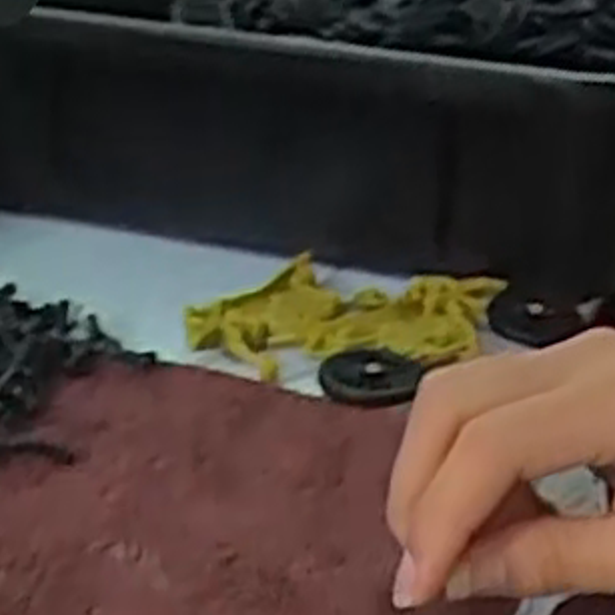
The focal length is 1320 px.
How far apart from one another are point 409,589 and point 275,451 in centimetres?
11.6

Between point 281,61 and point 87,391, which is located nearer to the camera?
point 87,391

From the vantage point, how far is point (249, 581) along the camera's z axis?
35.9cm

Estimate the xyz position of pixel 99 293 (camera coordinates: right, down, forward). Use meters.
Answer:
(-0.094, -0.006, 0.602)

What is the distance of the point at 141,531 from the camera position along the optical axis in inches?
14.95

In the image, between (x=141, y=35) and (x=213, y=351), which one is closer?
(x=213, y=351)

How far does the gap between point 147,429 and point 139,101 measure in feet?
0.635

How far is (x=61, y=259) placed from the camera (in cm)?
61.5

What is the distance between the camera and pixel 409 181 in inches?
21.51

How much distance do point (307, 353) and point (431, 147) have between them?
110mm

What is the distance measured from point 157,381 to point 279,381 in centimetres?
4.4

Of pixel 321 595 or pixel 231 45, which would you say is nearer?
pixel 321 595

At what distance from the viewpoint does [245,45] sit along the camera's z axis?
1.778 ft

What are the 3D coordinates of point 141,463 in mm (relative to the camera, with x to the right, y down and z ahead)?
(-52, 49, 413)

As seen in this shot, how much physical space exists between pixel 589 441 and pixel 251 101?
255mm

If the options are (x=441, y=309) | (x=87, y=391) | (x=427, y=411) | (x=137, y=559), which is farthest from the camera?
(x=441, y=309)

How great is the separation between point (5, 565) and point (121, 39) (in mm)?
257

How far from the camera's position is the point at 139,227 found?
2.031 ft

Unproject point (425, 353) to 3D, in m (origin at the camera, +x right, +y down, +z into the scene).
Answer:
(0.043, 0.017, 0.481)

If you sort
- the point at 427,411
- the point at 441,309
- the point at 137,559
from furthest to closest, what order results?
the point at 441,309, the point at 137,559, the point at 427,411

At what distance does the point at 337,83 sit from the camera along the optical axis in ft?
1.687

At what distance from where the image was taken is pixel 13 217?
2.061 ft

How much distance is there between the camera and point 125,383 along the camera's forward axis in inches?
18.01
